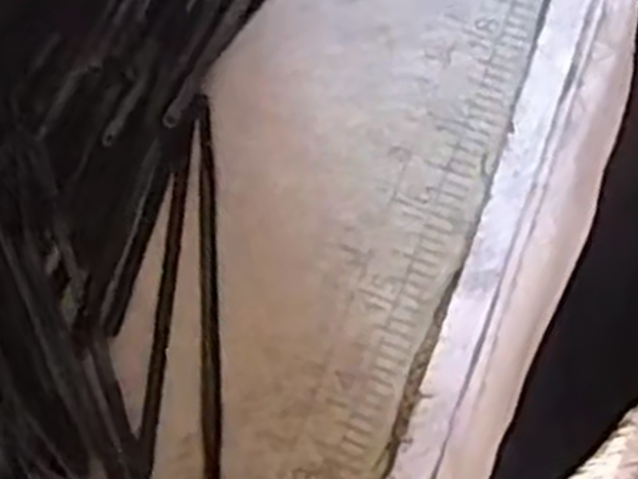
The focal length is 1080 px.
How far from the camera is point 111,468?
10.05 inches

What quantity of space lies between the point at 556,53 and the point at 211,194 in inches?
3.79

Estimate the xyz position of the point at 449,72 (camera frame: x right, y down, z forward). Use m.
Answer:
(0.034, -0.044, 0.284)

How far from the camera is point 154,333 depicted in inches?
10.55

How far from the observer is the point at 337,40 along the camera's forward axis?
285mm

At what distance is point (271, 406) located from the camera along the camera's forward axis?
262 millimetres

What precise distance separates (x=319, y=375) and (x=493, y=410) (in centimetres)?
4.3

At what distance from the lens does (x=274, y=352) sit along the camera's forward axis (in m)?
0.27

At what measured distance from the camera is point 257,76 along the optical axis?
28.3 cm

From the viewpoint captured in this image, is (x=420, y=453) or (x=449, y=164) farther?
(x=449, y=164)

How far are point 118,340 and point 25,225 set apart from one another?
0.04 m

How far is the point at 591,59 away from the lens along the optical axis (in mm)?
280

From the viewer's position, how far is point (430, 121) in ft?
0.92

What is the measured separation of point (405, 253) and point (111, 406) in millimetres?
81

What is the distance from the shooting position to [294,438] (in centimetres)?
25.8

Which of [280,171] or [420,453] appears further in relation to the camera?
[280,171]

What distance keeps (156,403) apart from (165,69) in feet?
0.28

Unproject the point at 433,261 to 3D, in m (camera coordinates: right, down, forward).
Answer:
(0.029, 0.006, 0.269)

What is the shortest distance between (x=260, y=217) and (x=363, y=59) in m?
0.05

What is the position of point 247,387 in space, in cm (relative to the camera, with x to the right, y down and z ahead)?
(-1.7, 3.6, 26.4)
